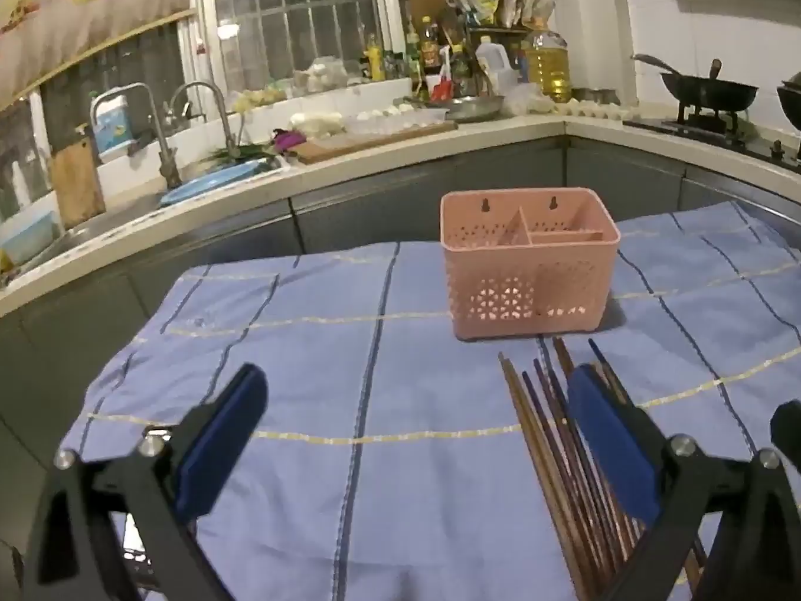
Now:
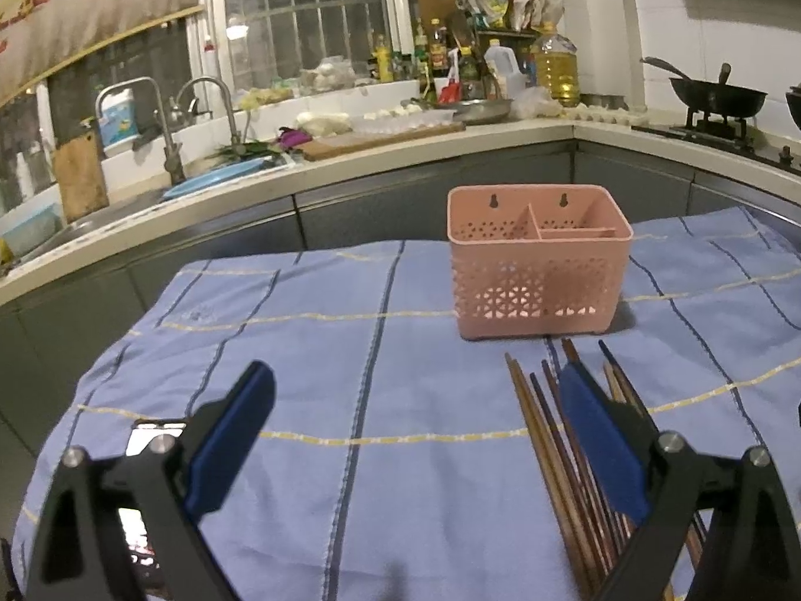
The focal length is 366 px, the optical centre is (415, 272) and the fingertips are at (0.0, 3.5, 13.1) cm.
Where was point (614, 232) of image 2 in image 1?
[602, 235]
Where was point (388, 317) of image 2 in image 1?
[386, 319]
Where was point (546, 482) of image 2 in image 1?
[539, 475]
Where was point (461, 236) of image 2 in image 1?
[454, 240]
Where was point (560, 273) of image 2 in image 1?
[550, 275]
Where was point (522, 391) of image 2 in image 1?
[515, 389]
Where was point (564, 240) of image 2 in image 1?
[553, 244]
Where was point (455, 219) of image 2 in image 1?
[448, 224]
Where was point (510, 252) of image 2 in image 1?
[502, 256]
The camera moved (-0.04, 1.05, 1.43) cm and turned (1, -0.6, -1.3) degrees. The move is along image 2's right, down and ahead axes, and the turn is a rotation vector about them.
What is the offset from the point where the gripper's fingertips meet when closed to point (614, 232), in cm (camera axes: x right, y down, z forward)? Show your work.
Same point in image 1: (602, 235)
Lens distortion: large, but it has little effect on this depth
Corrected for the turn = (602, 235) rotated by (-1, 0.6, 1.3) degrees = (607, 246)
Parallax in y = 246 − 232 = 14 px
Pixels from centre = 246 − 272 = -26 px
Depth = (focal length × move down − pixels from centre × move ahead) / parallax = (366 × 1.05 − (-26) × 1.43) / 14 = (384.3 − (-37.18)) / 14 = 421.48 / 14 = 30.1 cm
Right of the camera ≈ 18.3 cm
Down from the camera ≈ -3.6 cm
From the fingertips = (right, down, depth) − fingertips = (18.3, -3.6, 30.1) − (0.0, 3.5, 13.1) = (18.3, -7.1, 17.0) cm
Would closing now pinch that exact spot? no
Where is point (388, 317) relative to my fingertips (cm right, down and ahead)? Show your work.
Same point in image 1: (386, 319)
Lens distortion: small
Corrected for the turn = (386, 319) rotated by (-1, 0.6, 1.3) degrees = (389, 325)
Parallax in y = 325 − 317 = 8 px, too small to triangulate
Estimated depth ≈ 37.8 cm
Right of the camera = (x − centre x) × depth / focal length = (388 − 415) × 37.8 / 366 = -2.8 cm
Down from the camera = (y − centre y) × depth / focal length = (317 − 272) × 37.8 / 366 = 4.6 cm
From the fingertips = (right, down, depth) − fingertips = (-2.8, 4.6, 37.8) − (0.0, 3.5, 13.1) = (-2.8, 1.1, 24.7) cm
Would closing now pinch that exact spot? no
